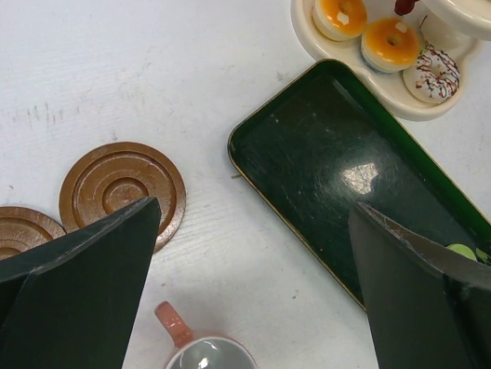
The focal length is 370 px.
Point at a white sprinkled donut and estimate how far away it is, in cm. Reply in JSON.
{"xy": [431, 80], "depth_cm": 42.8}
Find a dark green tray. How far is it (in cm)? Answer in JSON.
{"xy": [321, 148], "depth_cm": 40.4}
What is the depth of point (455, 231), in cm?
42.1
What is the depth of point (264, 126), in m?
0.39
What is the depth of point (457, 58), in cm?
47.8
